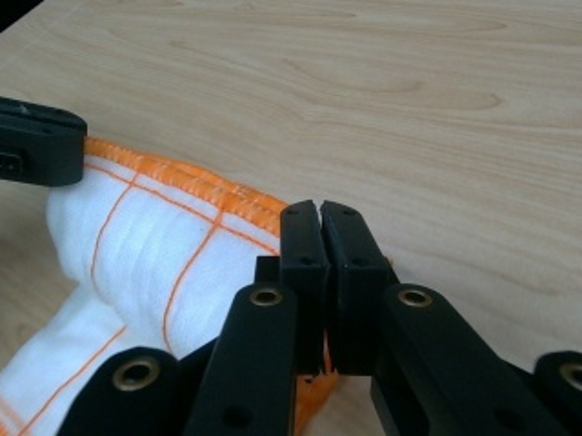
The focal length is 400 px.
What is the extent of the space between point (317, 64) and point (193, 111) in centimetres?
8.8

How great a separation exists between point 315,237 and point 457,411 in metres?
0.044

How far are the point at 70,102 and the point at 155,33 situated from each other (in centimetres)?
9.7

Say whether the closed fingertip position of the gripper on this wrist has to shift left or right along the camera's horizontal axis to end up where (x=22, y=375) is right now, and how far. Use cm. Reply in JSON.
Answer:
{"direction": "left", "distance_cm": 12.3}

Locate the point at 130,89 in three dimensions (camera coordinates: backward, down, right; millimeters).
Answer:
(-302, -100, -125)

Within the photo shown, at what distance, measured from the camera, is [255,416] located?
4.8 cm

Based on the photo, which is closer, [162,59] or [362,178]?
[362,178]

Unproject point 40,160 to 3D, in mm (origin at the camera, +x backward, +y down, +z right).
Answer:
(-149, -22, -97)

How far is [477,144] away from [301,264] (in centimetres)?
15.3

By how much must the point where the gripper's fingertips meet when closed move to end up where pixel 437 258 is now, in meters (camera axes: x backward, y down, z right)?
(-0.053, 0.010, 0.055)

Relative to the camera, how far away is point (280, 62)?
10.72 inches

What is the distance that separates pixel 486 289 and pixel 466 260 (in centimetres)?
1.4

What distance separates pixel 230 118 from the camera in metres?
0.251

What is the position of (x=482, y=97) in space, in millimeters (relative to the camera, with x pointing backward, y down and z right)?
(-209, -63, 100)

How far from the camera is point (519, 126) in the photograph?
0.194 metres

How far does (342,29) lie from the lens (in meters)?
0.276

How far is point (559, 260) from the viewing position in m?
0.153

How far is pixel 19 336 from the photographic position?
0.636 feet

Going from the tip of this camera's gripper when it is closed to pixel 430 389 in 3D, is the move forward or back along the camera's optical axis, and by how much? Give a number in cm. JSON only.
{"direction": "back", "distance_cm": 5.8}

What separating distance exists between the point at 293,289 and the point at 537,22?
24.6 centimetres

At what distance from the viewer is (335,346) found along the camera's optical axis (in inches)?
3.13

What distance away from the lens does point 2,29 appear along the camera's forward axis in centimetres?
48.9

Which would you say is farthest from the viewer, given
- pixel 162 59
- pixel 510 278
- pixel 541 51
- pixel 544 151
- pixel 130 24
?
pixel 130 24

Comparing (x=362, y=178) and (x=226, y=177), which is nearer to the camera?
(x=362, y=178)

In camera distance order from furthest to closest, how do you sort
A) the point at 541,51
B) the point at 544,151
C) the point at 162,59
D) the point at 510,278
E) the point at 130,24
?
1. the point at 130,24
2. the point at 162,59
3. the point at 541,51
4. the point at 544,151
5. the point at 510,278

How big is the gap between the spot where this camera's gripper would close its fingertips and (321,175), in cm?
9.8

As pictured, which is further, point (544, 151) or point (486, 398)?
point (544, 151)
